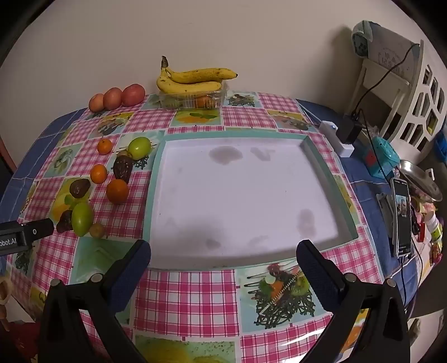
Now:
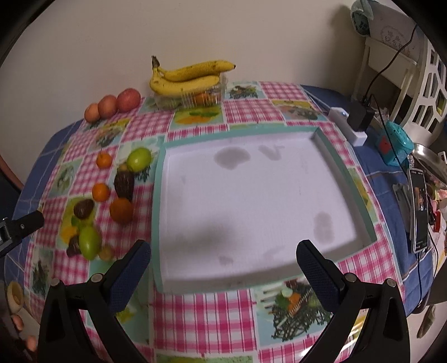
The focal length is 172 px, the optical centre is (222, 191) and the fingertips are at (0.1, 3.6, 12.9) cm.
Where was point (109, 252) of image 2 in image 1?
[99, 228]
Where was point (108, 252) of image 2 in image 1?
[99, 228]
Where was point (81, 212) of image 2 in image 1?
[77, 189]
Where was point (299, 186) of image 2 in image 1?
[285, 185]
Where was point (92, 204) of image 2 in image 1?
[88, 184]
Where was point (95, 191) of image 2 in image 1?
[93, 172]
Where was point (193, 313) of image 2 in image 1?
[177, 292]
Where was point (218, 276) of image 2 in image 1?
[204, 258]
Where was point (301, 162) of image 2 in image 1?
[289, 165]
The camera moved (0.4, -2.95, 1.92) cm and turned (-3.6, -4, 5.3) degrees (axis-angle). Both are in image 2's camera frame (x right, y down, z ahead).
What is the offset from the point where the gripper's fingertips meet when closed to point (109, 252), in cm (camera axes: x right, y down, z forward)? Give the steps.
In image 1: (99, 228)
Lens distortion: too large to triangulate
Depth by eye: about 19.0 cm
Right of the camera: about -15.9 cm
Down from the camera: about 8.4 cm
From the fingertips = (right, down, depth) - fingertips = (-15.9, 8.4, 19.0) - (0.1, 3.6, 12.9) = (-16.0, 4.8, 6.1) cm
Would closing now pinch that exact spot? no
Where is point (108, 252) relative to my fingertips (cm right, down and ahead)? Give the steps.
In image 1: (99, 228)
Lens distortion: too large to triangulate
Depth by eye: about 19.0 cm
Right of the camera: about -15.9 cm
Down from the camera: about 8.5 cm
From the fingertips = (right, down, depth) - fingertips = (-15.9, 8.5, 19.0) - (0.1, 3.6, 12.9) = (-16.0, 4.9, 6.1) cm
Would closing now pinch that exact spot? no
